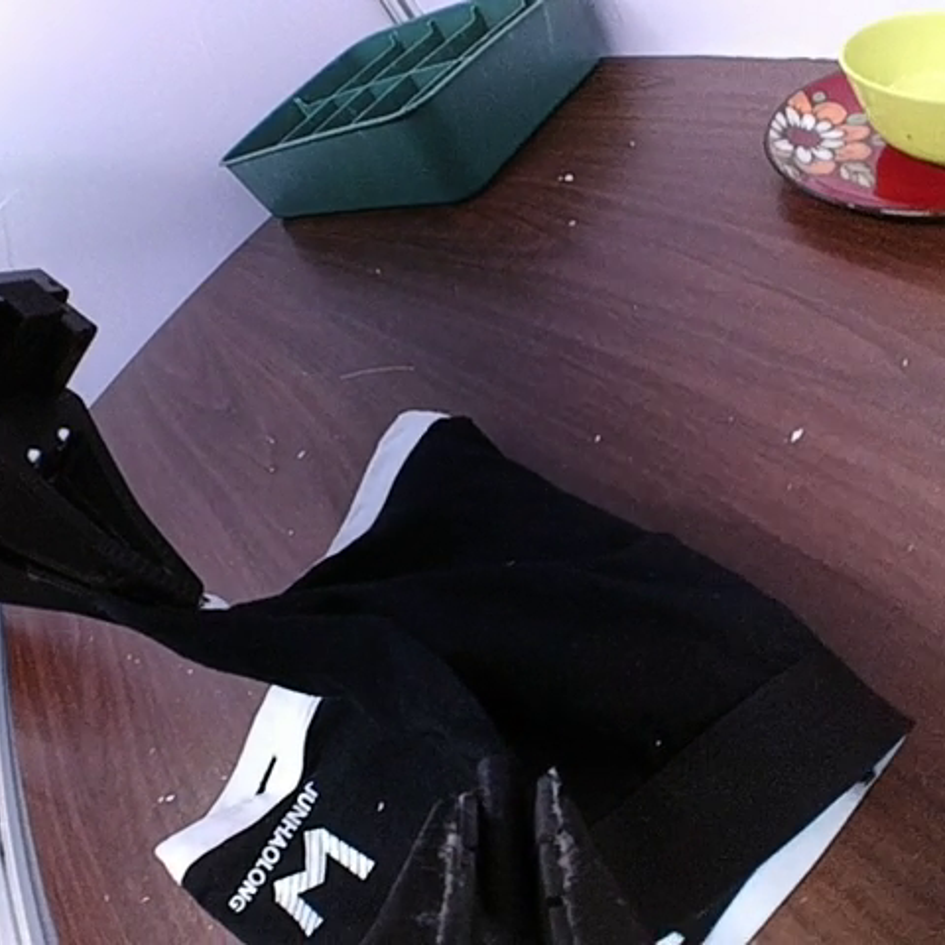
Operator: Which 3D move takes the red plate seen at (823,146) to the green tray seen at (420,113), stated as camera left/right, up/down and forward/back distances? [m] Use signs: + is right and up and forward.
Robot: (-0.219, +0.052, +0.081)
Operator: Advancing 0.47 m: do the gripper fingertips stop short of the bowl seen at (910,63)?
Robot: no
Operator: The green tray seen at (420,113): which way does the bowl seen at (910,63) have to move to get there, right or left?
Robot: left
